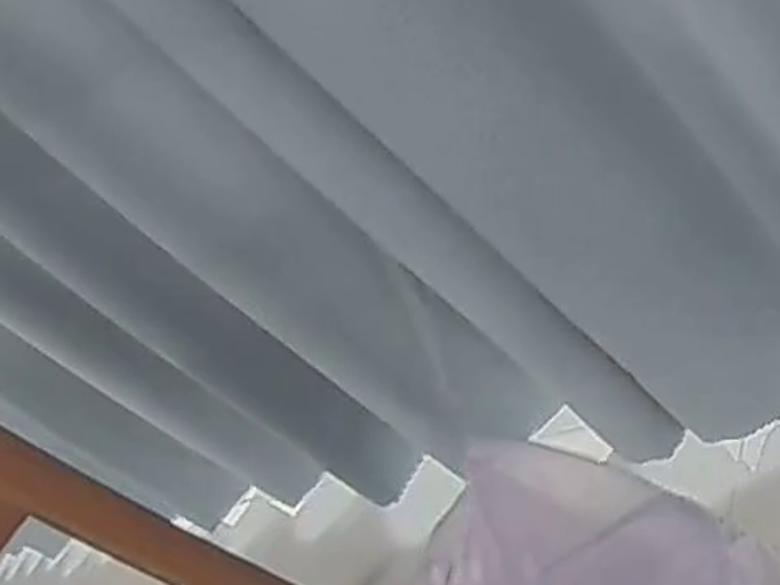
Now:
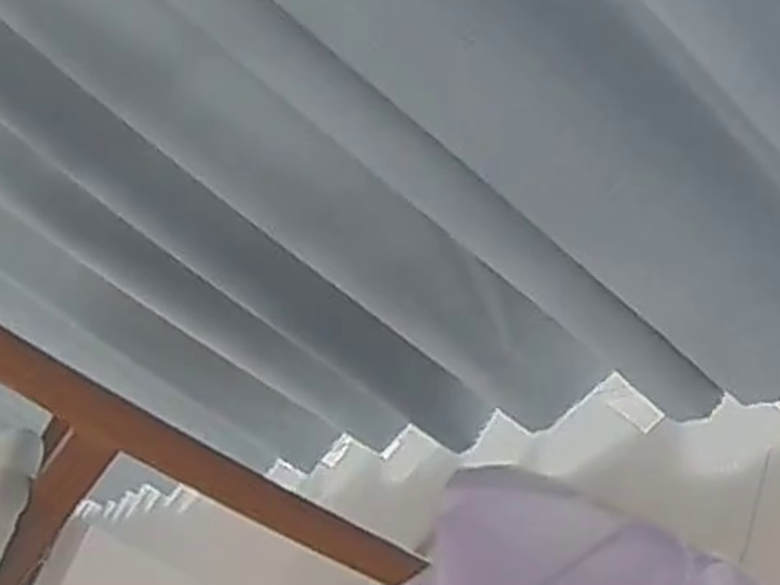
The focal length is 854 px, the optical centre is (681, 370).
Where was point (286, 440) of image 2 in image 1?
[189, 495]
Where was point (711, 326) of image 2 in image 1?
[673, 356]
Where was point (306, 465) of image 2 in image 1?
[210, 521]
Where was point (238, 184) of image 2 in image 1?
[158, 208]
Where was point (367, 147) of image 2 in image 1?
[317, 163]
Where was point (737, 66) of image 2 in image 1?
[756, 72]
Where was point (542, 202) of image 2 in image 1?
[506, 226]
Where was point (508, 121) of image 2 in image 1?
[474, 136]
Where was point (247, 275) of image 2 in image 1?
[158, 312]
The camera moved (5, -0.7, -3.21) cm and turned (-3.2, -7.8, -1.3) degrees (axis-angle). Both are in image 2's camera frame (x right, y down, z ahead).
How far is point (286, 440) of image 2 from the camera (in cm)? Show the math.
In image 1: (189, 495)
Lens distortion: too large to triangulate
Depth ≈ 105.2 cm
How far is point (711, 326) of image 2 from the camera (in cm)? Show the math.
In image 1: (673, 356)
Lens distortion: small
Corrected for the turn = (673, 356) rotated by (3.2, 7.8, 1.3) degrees = (791, 309)
Shift in x = 791 - 711 = 80 px
Pixels from centre = 791 - 681 = 110 px
Depth = (focal length * move right - pixels from centre * move ahead) / shift = (854 * 5 - 110 * (-3.21)) / 80 = (4270 - (-353.1)) / 80 = 4623.1 / 80 = 57.8 cm
